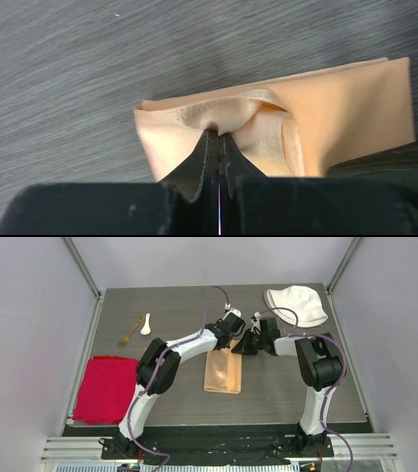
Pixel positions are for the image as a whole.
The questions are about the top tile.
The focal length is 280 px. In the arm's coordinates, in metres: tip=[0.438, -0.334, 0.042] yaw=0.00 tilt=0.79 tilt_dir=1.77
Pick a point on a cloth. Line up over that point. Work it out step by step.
Cloth: at (349, 111)
Going straight down, the gripper lands at: (224, 130)
Gap right in the picture ≈ 0.070 m
Gap up in the picture ≈ 0.015 m
Picture right, in the arm's axes = (cos(yaw), sin(yaw)) = (cos(0.00), sin(0.00)) = (1.000, 0.000)
Picture up, in the arm's axes = (-sin(yaw), cos(yaw)) = (0.000, 1.000)
Move = gap right × picture right + gap up × picture up = 0.070 × (1.000, 0.000) + 0.015 × (0.000, 1.000) = (0.070, 0.015) m
New position = tip + move = (0.438, -0.334) + (0.070, 0.015) = (0.508, -0.319) m
Distance to move = √(0.070² + 0.015²) = 0.072 m
Lined up to begin with (within 0.02 m)? 0.072 ≥ 0.02, so no
